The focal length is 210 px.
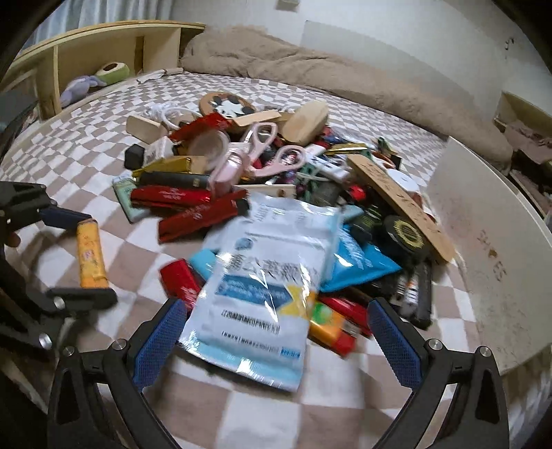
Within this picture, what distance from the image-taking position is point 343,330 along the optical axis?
118 millimetres

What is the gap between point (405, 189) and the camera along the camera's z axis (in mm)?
217

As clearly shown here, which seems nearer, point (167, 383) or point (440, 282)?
point (167, 383)

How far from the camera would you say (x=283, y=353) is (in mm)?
96

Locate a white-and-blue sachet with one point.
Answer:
(262, 280)

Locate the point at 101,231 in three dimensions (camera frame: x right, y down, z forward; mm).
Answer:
(-158, -6, 143)

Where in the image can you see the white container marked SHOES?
(483, 242)

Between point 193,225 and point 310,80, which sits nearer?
point 193,225

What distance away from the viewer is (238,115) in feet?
0.872

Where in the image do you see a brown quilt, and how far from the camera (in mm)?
(310,69), 732 mm

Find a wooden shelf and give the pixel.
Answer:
[69, 59]

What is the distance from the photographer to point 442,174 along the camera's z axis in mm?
240

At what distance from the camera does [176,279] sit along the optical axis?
0.404ft

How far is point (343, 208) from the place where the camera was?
0.201m

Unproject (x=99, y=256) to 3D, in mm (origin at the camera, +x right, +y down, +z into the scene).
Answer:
(-135, 14, 119)

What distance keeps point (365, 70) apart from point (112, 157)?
107.8 centimetres

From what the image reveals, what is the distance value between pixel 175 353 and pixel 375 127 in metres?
0.663

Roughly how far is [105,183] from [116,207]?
0.054 metres

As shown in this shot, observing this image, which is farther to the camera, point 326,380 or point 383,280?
point 383,280

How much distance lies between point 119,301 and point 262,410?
11.1 centimetres

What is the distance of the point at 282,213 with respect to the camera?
16.8cm
